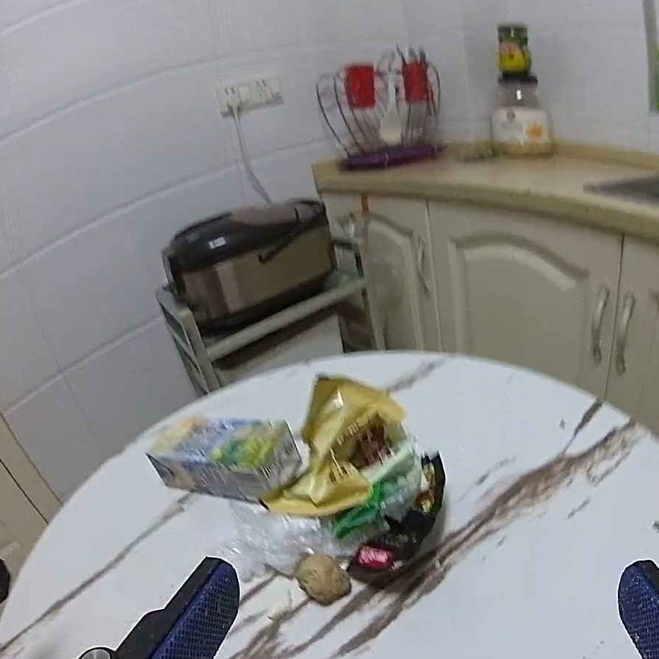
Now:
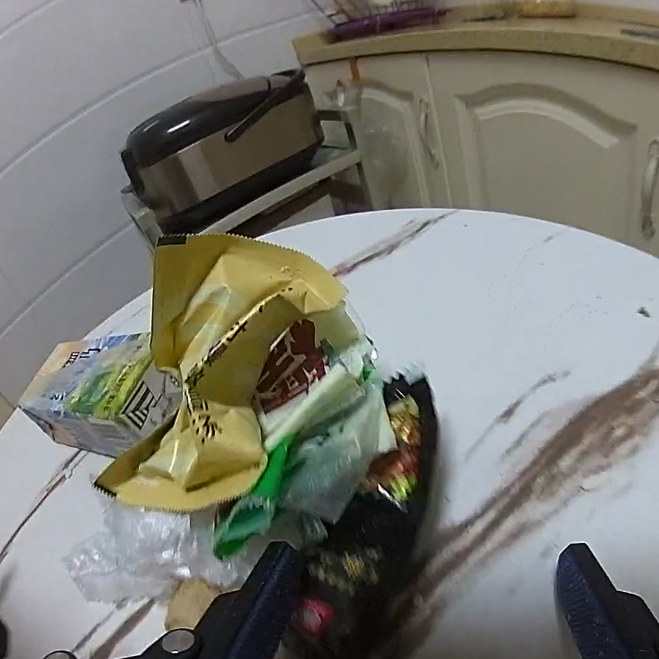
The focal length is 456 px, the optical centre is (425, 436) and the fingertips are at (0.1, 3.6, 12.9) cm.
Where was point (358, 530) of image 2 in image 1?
[411, 525]
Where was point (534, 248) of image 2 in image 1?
[501, 385]
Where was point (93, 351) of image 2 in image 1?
[218, 427]
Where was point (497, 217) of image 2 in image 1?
[478, 362]
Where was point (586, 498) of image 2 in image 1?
[521, 518]
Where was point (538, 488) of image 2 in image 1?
[496, 514]
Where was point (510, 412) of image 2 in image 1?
[482, 479]
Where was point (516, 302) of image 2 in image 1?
[488, 420]
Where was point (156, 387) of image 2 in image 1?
[278, 454]
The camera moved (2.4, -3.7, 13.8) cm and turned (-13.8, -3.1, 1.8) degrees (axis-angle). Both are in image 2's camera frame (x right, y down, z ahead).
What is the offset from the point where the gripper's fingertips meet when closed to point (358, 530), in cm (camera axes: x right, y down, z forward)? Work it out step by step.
Match in image 1: (411, 525)
Lens distortion: small
Corrected for the turn = (411, 525) rotated by (13.8, 3.1, -1.8) degrees = (437, 414)
Parallax in y = 414 - 530 = -116 px
Pixels from centre = 414 - 436 = -22 px
Depth = (focal length * move down - pixels from centre * move ahead) / parallax = (456 * (-3.7) - (-22) * 13.8) / (-116) = (-1687.2 - (-303.6)) / (-116) = -1383.6 / (-116) = 11.9 cm
Right of the camera = (x - centre x) * depth / focal length = (358 - 425) * 11.9 / 456 = -1.7 cm
Down from the camera = (y - centre y) * depth / focal length = (530 - 436) * 11.9 / 456 = 2.5 cm
Offset = (right, down, depth) - fingertips = (-1.7, 2.5, 11.9) - (0.1, 3.6, 12.9) = (-1.8, -1.1, -1.0) cm
If I closed now, would that point be between the fingertips? maybe
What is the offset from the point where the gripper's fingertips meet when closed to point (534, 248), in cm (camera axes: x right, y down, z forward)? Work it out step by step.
Match in image 1: (501, 385)
Lens distortion: too large to triangulate
Depth ~ 21.6 cm
Right of the camera ~ 5.6 cm
Down from the camera ~ -9.7 cm
Offset = (right, down, depth) - fingertips = (5.6, -9.7, 21.6) - (0.1, 3.6, 12.9) = (5.5, -13.3, 8.7) cm
If I closed now, would that point be between the fingertips? no
